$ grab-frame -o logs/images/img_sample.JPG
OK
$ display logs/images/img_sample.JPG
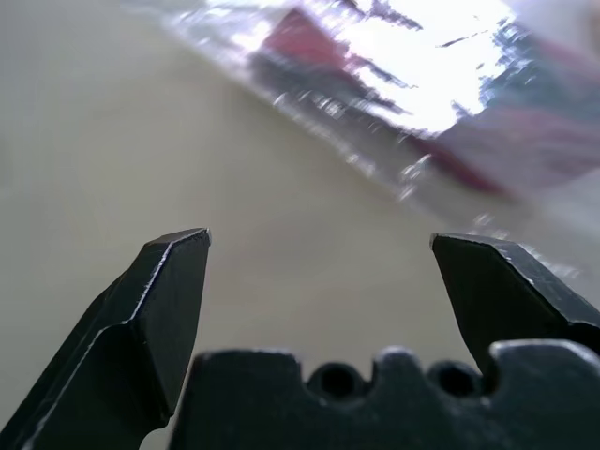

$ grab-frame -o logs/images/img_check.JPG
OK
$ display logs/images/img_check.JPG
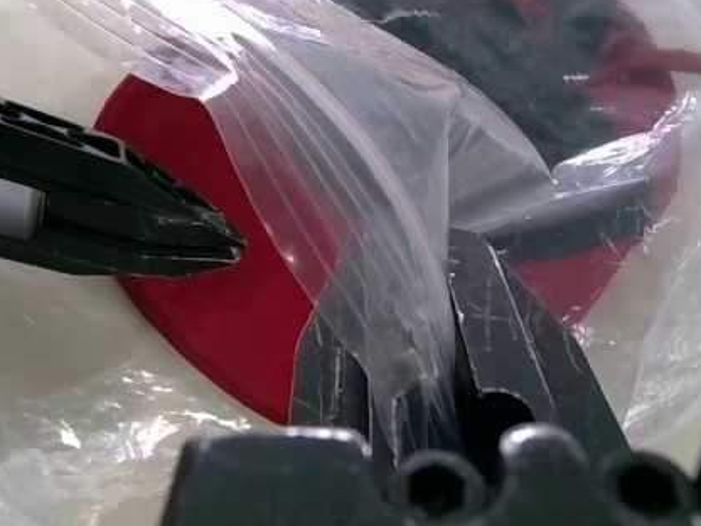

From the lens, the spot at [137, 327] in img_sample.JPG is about 5.8cm away.
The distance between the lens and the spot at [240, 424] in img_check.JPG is 20.8cm.
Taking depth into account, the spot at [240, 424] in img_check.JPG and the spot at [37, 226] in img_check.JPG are 8.4cm apart.
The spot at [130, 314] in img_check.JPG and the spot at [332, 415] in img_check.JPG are 15.6cm apart.
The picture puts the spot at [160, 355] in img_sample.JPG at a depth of 6.4cm.
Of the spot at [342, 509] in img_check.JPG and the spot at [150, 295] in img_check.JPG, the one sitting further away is the spot at [150, 295] in img_check.JPG.
